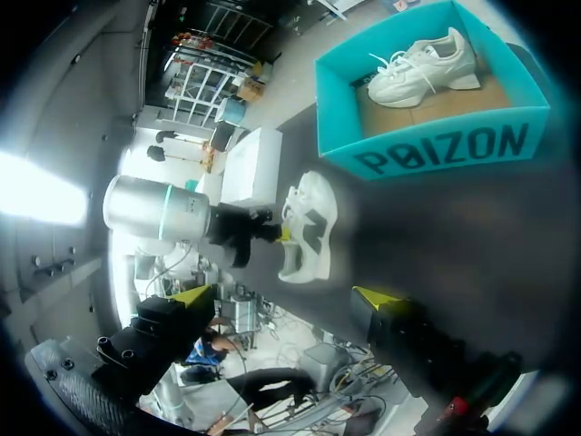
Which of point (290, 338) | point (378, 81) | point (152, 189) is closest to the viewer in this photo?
point (152, 189)

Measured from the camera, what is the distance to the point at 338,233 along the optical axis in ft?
1.505

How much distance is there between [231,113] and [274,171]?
3.333 metres

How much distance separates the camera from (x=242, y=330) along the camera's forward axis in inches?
79.20

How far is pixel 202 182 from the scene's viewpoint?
4.159 feet

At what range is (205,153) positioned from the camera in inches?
176.02

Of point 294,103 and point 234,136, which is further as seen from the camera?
point 294,103

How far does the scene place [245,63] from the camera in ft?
8.316

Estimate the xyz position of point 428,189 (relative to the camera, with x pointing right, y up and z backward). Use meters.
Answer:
(0.271, 0.056, -0.283)

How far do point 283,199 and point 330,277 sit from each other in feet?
1.051

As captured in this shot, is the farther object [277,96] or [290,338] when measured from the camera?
[277,96]

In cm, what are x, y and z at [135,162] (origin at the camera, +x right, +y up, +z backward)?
(-362.1, 138.4, -347.2)

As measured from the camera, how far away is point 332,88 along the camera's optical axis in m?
0.359

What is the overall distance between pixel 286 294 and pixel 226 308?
5.978 feet

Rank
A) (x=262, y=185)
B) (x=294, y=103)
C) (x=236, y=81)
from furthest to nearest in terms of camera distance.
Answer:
(x=236, y=81) → (x=294, y=103) → (x=262, y=185)

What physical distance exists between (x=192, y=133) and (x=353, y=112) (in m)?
4.953

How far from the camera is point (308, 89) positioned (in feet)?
6.067

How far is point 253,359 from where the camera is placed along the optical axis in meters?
2.206

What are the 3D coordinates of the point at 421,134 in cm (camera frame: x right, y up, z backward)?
(17.7, 10.9, -18.4)

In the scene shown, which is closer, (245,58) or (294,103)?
(294,103)

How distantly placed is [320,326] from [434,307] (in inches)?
12.16

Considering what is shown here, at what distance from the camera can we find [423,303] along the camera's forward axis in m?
0.260

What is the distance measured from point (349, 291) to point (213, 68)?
3.539 meters
